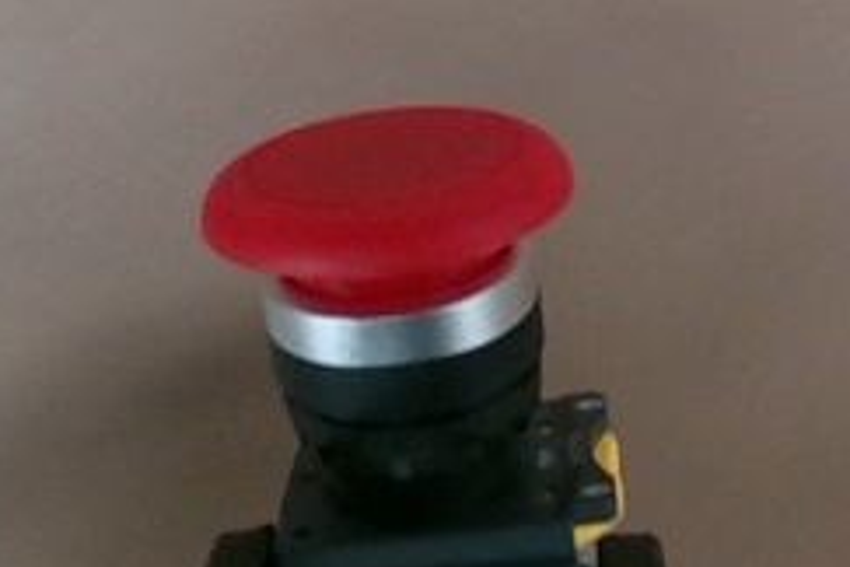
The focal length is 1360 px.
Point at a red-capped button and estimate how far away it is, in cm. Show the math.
Location: (383, 211)
Edges: (204, 210), (557, 210)
Size in the image = 557 - 204 = 353 px
Real size ≈ 3.6 cm
Depth = focal length * real size / size in the image = 1360 * 3.6 / 353 = 13.9 cm
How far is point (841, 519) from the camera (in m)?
0.42
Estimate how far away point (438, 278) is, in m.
0.14
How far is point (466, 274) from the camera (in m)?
0.14
